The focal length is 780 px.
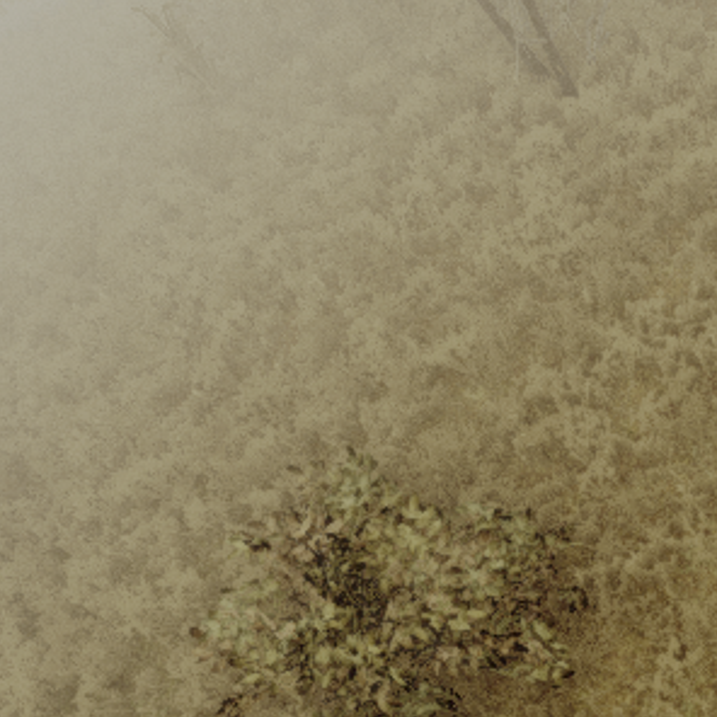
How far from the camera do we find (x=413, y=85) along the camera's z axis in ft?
38.5

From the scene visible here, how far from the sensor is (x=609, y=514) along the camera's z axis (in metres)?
6.43

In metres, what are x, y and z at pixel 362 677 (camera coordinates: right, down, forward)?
(0.03, 2.06, 4.83)

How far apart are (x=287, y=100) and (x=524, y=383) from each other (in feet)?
24.5

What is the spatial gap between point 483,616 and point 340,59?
10286 mm

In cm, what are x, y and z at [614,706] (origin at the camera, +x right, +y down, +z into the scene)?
(191, 262, 530)

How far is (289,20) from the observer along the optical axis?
559 inches

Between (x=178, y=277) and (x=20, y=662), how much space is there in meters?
5.51

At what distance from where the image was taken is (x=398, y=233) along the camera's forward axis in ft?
33.2

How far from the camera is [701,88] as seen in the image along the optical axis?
8411 mm

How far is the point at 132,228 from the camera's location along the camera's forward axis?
13433 mm

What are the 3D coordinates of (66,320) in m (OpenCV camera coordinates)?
(-4.25, -0.44, 12.95)

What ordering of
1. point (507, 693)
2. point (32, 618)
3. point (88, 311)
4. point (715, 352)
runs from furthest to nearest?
point (88, 311) > point (32, 618) > point (715, 352) > point (507, 693)

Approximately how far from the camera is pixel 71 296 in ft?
43.5

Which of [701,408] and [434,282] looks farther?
[434,282]

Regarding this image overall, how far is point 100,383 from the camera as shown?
11.9 meters

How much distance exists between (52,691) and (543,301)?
268 inches

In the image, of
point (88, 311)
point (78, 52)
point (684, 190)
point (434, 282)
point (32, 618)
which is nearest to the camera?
point (684, 190)

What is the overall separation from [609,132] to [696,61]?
1.30m

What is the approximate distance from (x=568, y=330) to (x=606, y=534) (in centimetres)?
208

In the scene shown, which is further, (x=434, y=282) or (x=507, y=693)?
(x=434, y=282)

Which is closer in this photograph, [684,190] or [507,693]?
[507,693]

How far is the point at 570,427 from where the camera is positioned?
666 centimetres
